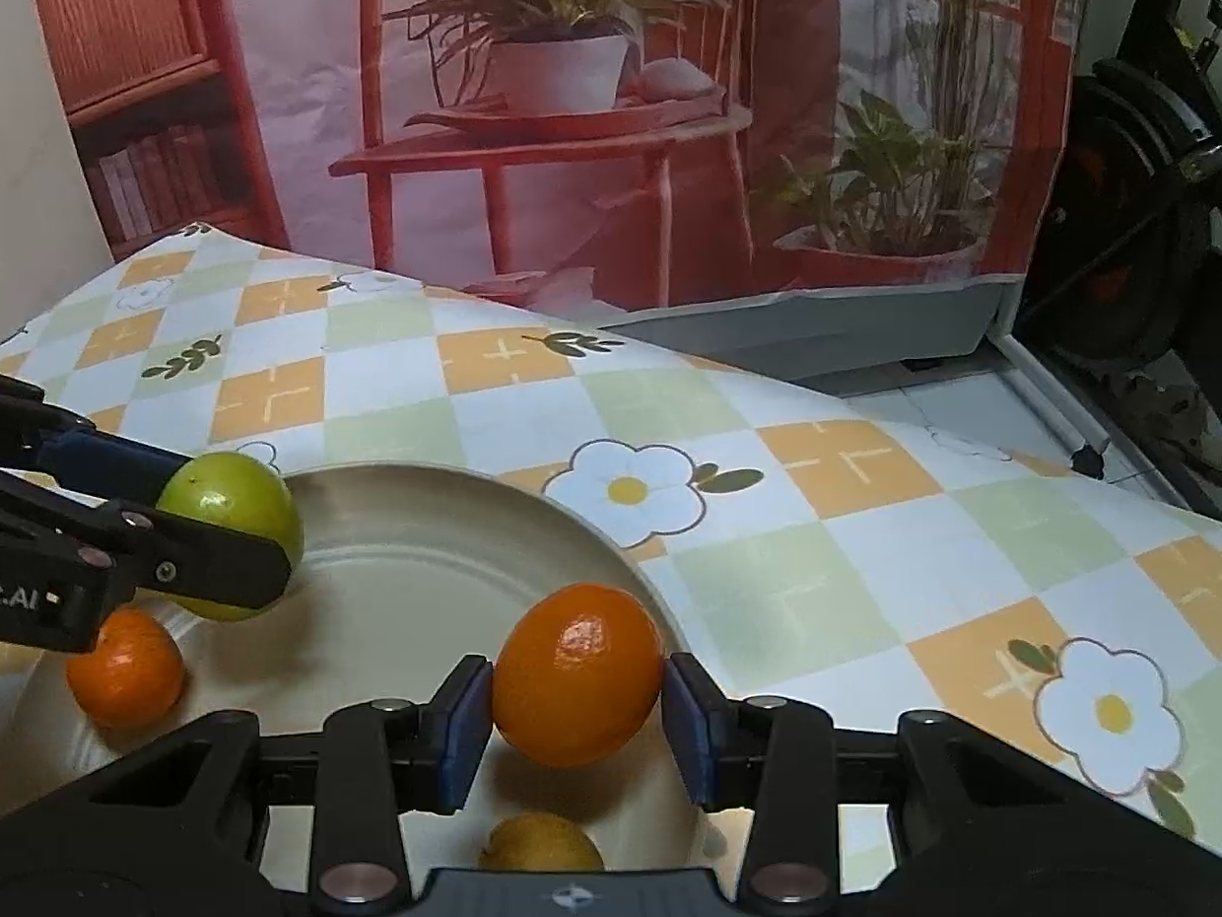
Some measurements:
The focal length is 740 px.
please estimate depth for the yellowish fruit
In inches, please.
Looks like 5.5 in.
i wonder if the orange is wider than 0.89 in
(Y/N)
Y
i need the depth for the beige plate
In inches, please.
8.9 in.
Out of the orange and the checked worktop, which one is the farther away?
The checked worktop, I'd say.
